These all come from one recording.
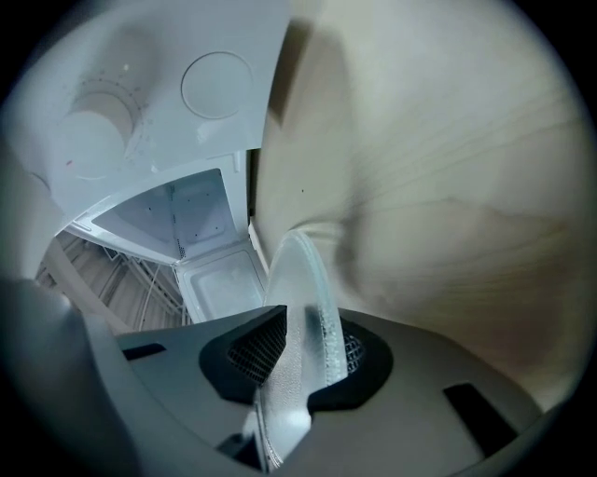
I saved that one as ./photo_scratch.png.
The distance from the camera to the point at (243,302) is 36.0cm.
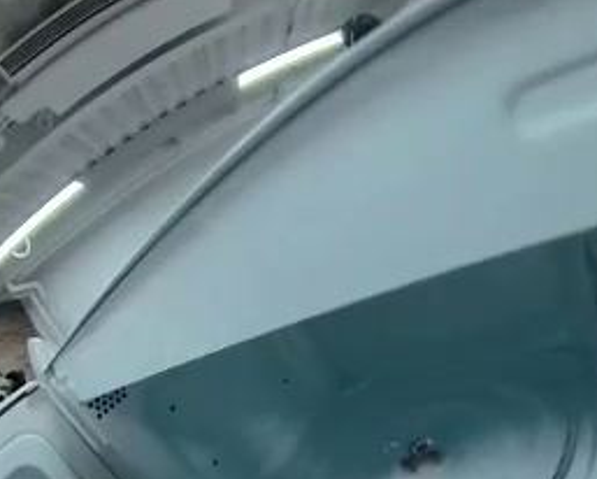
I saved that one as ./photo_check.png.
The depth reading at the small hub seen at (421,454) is 23.6cm.
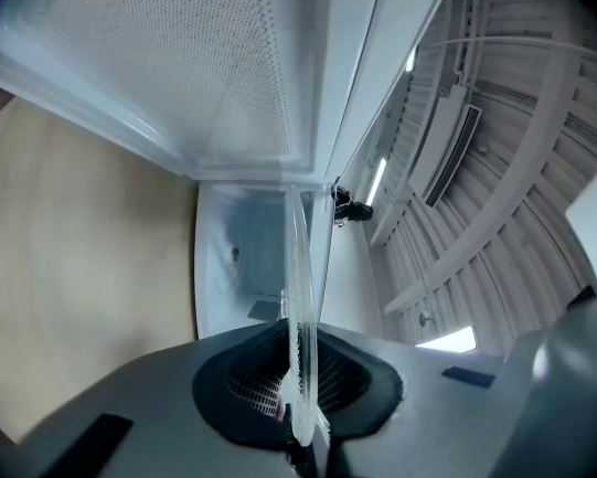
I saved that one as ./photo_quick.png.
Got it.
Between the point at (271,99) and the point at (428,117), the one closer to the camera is the point at (271,99).
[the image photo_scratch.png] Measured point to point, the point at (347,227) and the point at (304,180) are 4.7cm apart.
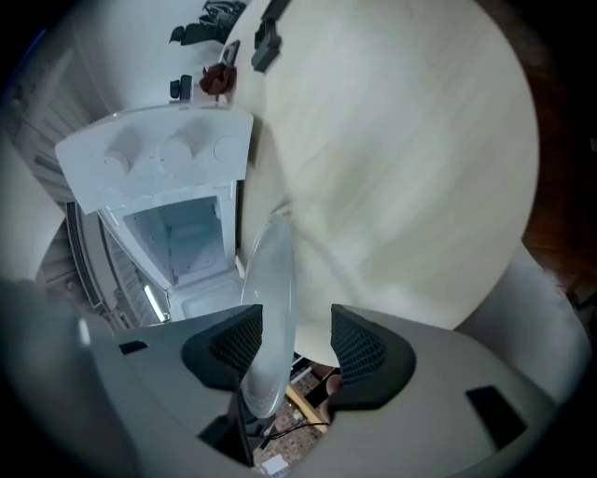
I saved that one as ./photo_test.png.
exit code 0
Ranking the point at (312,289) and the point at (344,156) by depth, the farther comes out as the point at (312,289).
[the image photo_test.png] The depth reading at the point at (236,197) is 26.7cm.
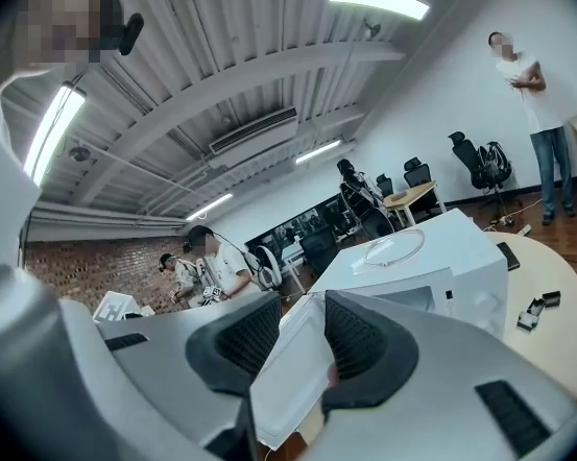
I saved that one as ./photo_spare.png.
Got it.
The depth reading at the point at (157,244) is 306.0cm.
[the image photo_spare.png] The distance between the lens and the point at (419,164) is 205.0cm.
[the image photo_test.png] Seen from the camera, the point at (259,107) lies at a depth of 15.5cm.
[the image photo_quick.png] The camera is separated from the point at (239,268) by 43.0cm.
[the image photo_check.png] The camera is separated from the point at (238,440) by 28.6cm.
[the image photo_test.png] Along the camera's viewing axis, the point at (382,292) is 9.8cm out.
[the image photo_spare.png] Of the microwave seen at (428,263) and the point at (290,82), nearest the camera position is the microwave seen at (428,263).
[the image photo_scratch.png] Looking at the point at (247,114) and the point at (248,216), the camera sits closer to the point at (247,114).
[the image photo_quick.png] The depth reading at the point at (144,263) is 17.9cm.
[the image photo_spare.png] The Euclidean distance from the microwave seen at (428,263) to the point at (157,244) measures 431.7cm.
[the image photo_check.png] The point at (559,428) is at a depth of 18.7cm.
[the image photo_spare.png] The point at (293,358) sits 33.5cm from the camera.
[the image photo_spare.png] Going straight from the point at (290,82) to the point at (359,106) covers 204.3cm.
